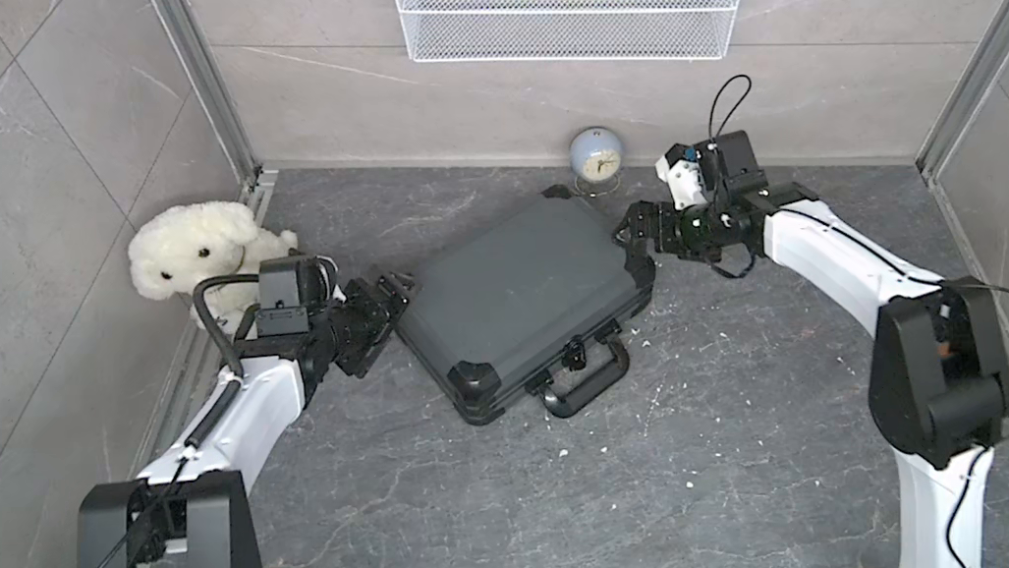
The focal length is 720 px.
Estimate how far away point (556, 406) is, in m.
0.934
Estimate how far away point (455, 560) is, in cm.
83.0
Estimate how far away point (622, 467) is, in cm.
89.9
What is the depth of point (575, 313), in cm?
93.3
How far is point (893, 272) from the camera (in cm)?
60.5
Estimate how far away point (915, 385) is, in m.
0.549
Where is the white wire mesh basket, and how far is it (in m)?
(450, 0), 0.906 m
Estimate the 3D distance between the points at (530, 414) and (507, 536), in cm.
15.7
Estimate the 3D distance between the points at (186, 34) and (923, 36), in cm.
109.0
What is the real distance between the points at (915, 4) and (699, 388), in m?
0.639
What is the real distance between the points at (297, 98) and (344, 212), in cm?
20.3
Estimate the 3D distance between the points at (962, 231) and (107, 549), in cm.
124.8
